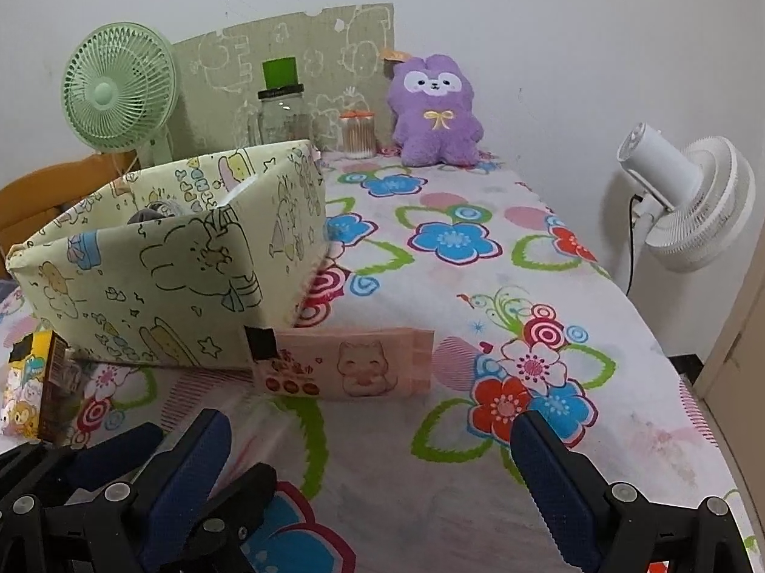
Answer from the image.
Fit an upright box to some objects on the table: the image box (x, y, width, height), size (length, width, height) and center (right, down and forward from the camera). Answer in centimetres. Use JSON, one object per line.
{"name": "pink tissue pack", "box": [246, 328, 188, 72], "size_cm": [9.0, 1.1, 3.8], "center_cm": [-2.2, 3.9, 17.6]}

